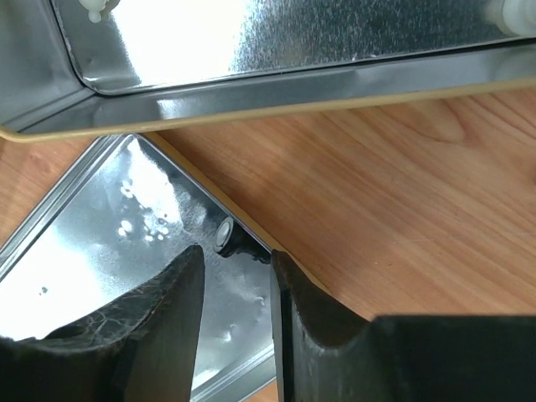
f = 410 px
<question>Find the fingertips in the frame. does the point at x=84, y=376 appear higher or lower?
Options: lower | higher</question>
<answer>lower</answer>
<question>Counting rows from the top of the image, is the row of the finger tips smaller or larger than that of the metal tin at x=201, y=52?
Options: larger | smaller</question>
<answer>larger</answer>
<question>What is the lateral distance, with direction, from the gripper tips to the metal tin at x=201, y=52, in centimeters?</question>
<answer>left 1.0cm</answer>
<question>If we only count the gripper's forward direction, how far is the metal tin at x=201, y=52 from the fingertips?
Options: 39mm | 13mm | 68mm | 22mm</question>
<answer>39mm</answer>
